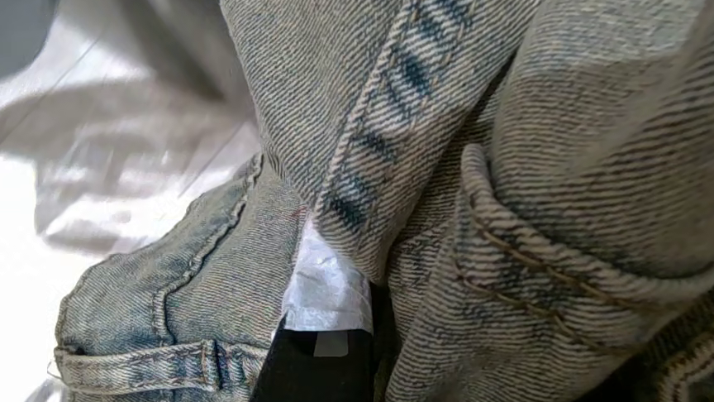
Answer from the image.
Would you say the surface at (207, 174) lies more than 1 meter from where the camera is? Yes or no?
No

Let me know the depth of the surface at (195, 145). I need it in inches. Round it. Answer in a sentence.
Looking through the camera, the surface at (195, 145) is about 32 inches away.

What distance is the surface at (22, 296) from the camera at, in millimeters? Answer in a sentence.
The estimated depth of the surface at (22, 296) from the camera is 786 millimeters.

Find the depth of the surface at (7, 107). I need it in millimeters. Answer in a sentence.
From the viewpoint of this photo, the surface at (7, 107) is 920 millimeters away.

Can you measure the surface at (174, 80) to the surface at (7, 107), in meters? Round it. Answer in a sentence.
Taking depth into account, the surface at (174, 80) and the surface at (7, 107) are 0.32 meters apart.

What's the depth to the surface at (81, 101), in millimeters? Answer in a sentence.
The distance between the lens and the surface at (81, 101) is 892 millimeters.

